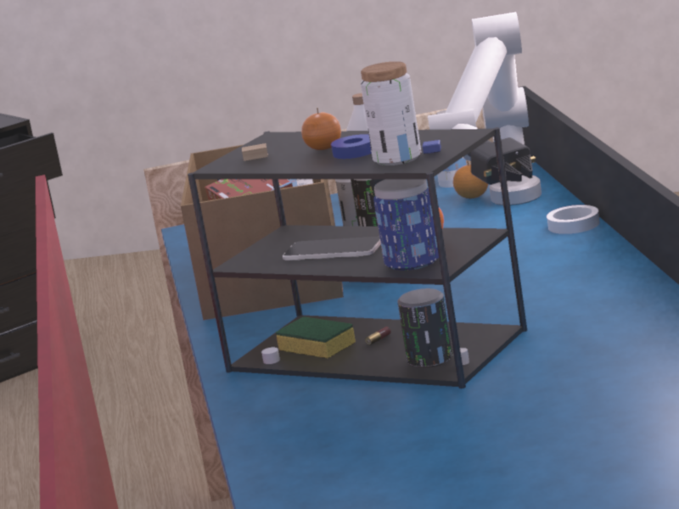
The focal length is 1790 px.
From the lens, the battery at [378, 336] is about 2.98 metres away.
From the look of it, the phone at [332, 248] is 2.92 metres from the camera.
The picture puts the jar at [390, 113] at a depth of 2.70 metres.
